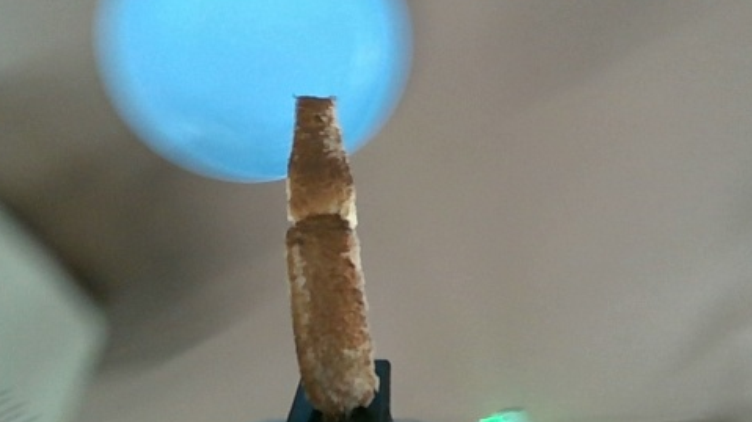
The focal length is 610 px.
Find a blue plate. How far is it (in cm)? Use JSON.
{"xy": [244, 5], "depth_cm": 42.6}
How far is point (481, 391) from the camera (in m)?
0.625
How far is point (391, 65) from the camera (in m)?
0.452
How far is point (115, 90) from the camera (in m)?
0.445
